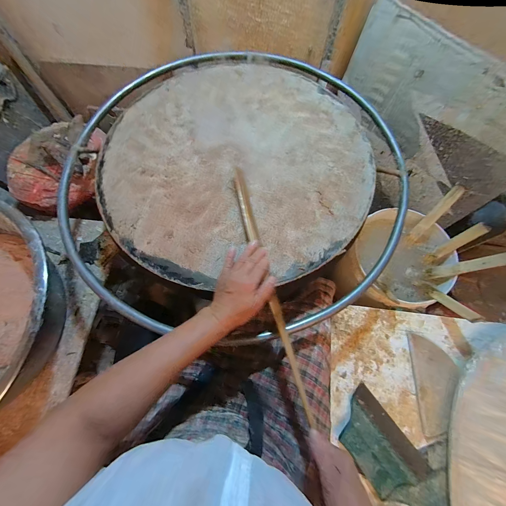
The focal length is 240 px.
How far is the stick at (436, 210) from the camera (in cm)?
67.7
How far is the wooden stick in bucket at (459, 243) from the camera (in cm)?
66.3
